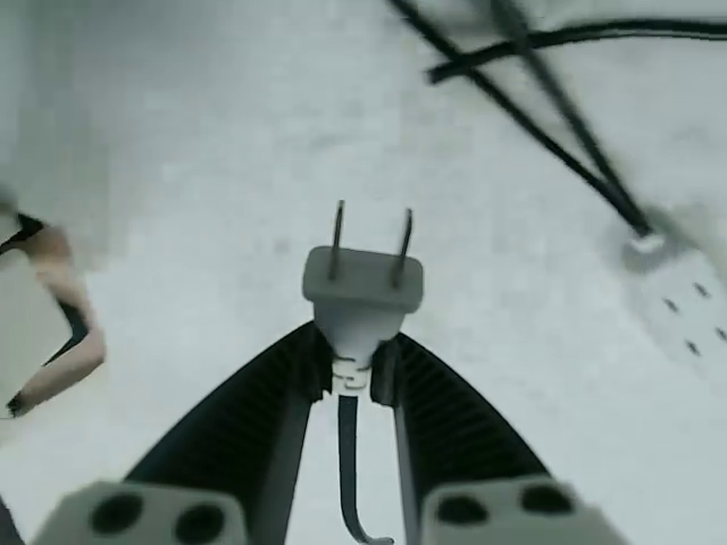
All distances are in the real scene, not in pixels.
point column 486, row 240 ↔ point column 625, row 85 distance:
7.8 cm
distance from camera to point column 486, row 240:
22.6 cm
camera-to-point column 618, row 196 distance:
21.2 cm
point column 56, row 31 depth from viewpoint:
18.2 cm
point column 61, row 257 camera distance:
21.8 cm
viewer distance to point column 625, row 85:
19.7 cm
camera-to-point column 262, row 58 distance:
19.0 cm
